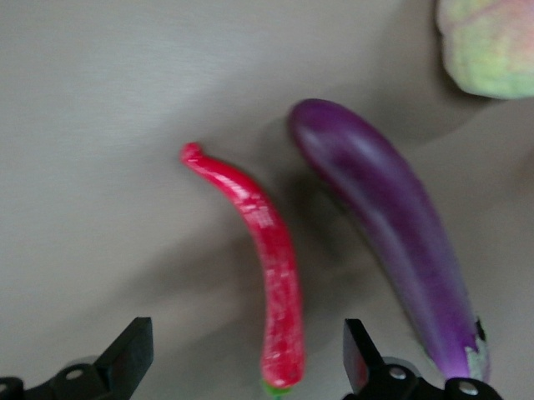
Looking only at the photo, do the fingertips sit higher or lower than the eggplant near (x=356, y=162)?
lower
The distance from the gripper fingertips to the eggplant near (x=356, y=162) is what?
9.8cm
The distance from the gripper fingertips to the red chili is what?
4.2cm
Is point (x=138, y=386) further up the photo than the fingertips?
no
